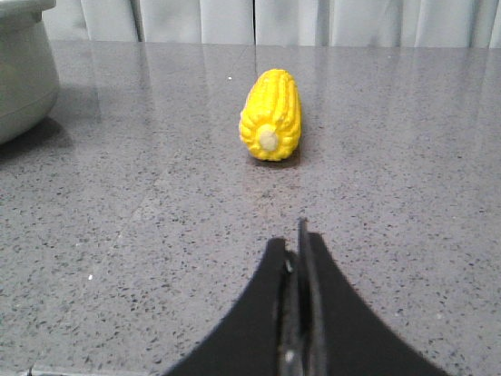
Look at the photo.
From the camera's view, if a tape measure were pulled out from the pot handle to reach the gripper, which way would it extend, right or left? Answer: right
If a loop walks image rows from top to bottom, which of the pot handle or the corn does it hit last? Answer: the corn
If the picture were mirrored vertically, on which side of the pot handle would the corn show up, right or left? Answer: right
If you crop this photo from the bottom edge upward, is the corn the last of the two to be cut away, compared with the pot handle? Answer: no
